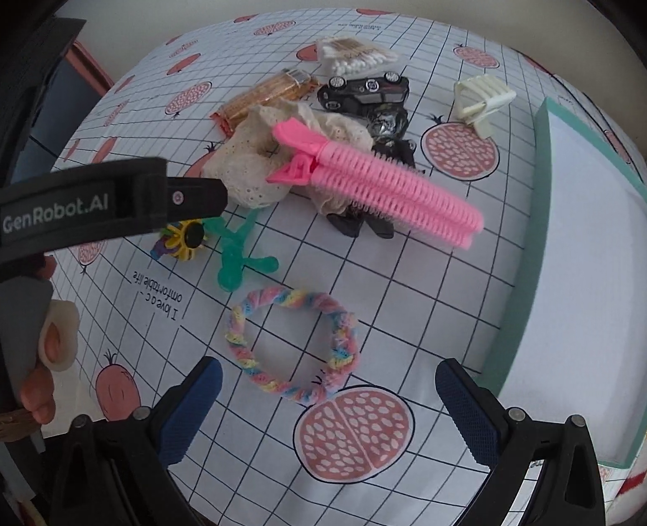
Could you tell me how far apart pixel column 408, row 306 and pixel column 362, row 424 really are in meters? Tell me briefly.
Answer:
The estimated distance from pixel column 362, row 424 to pixel column 408, row 306 is 0.079m.
Please tell me the depth of pixel column 324, row 250 as seen from the camera. Report lengths in meters. Tell me briefly.
Answer:
Pixel column 324, row 250 lies at roughly 0.166m from the camera.
Compute the norm of the vector from pixel column 428, row 271 to pixel column 294, row 475. Report lengths in meters. Tell me briefly.
Answer:
The real-world distance between pixel column 428, row 271 and pixel column 294, row 475 is approximately 0.163m.
From where this photo was taken, how far away is pixel column 479, row 357 in meters? Tell me briefly.
Answer:
The camera sees pixel column 479, row 357 at a depth of 0.134m.
From pixel column 479, row 357, how far is pixel column 324, row 250 in meters? Tell me briefly.
Answer:
distance from pixel column 479, row 357 to pixel column 324, row 250 is roughly 0.125m
Pixel column 408, row 306 — depth in meters? Tell me briefly.
Answer:
From where the picture was taken, pixel column 408, row 306 is about 0.149m away.
